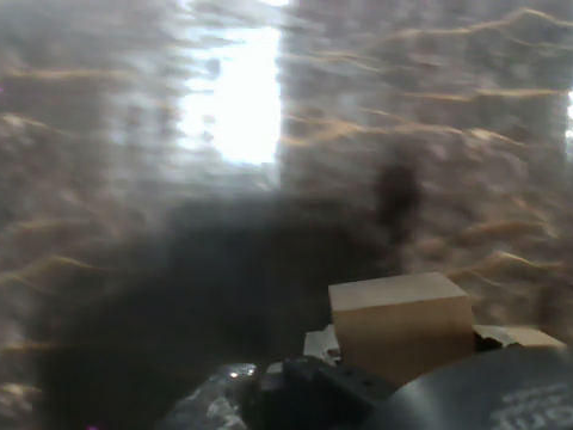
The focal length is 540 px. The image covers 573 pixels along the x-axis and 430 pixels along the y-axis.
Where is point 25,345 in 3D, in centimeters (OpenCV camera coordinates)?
(-14.1, 7.1, 29.9)

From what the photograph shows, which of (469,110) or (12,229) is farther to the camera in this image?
(469,110)

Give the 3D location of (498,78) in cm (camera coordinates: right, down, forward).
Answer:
(12.4, -8.0, 31.2)

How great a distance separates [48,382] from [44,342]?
0.02 meters

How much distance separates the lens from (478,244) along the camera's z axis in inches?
12.72

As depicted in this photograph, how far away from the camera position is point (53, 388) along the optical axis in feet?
0.99

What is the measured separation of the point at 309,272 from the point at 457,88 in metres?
0.14

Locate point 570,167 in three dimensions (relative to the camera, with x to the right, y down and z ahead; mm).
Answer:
(172, -29, 324)

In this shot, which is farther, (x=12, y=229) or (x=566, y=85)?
(x=566, y=85)

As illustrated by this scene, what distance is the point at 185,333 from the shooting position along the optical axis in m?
0.31

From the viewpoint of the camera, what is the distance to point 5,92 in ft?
0.93

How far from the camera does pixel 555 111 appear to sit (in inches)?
12.55

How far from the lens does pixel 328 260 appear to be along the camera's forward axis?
314mm

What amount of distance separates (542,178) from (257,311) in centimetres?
18.9

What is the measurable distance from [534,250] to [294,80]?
17.9 centimetres

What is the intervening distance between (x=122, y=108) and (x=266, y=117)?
7.7 centimetres

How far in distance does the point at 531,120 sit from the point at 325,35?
0.13 m

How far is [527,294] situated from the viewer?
0.33 meters

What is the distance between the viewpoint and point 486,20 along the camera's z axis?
308 mm

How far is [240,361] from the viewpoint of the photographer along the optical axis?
0.31 m
